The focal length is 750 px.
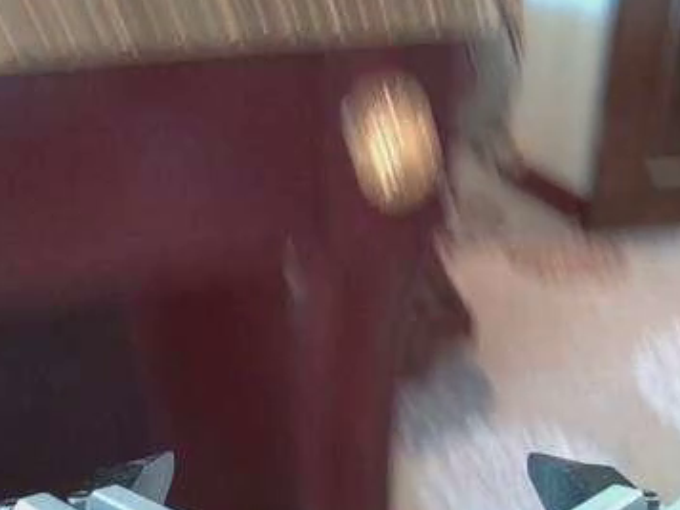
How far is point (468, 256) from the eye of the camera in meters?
1.84

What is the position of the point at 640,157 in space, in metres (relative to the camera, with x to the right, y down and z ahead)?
(0.743, -0.240, 1.882)

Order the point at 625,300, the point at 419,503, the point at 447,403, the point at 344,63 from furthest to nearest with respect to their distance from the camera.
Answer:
the point at 625,300 → the point at 447,403 → the point at 419,503 → the point at 344,63

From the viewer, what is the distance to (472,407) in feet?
4.29

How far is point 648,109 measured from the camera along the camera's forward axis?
183.7 cm

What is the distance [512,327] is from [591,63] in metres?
0.75

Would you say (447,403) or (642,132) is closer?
(447,403)

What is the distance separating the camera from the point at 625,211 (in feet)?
6.33

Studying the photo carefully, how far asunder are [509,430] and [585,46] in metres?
1.09

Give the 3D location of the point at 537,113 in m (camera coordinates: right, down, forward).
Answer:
(0.558, -0.398, 2.153)

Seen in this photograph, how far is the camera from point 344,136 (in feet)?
1.18

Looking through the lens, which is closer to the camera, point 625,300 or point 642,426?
point 642,426

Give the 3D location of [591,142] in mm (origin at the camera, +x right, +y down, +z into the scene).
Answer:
(625, -280, 1897)

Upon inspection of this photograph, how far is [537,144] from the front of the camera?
2160 millimetres

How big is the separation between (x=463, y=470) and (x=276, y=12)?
3.198 ft

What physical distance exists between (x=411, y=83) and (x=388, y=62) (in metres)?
0.02

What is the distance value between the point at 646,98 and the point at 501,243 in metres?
0.48

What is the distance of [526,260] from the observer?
1817 millimetres

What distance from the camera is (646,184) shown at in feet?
6.26

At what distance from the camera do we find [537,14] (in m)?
2.10

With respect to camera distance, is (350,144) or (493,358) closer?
(350,144)

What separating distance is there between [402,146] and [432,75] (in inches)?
1.41

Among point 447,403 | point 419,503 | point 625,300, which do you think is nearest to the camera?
point 419,503
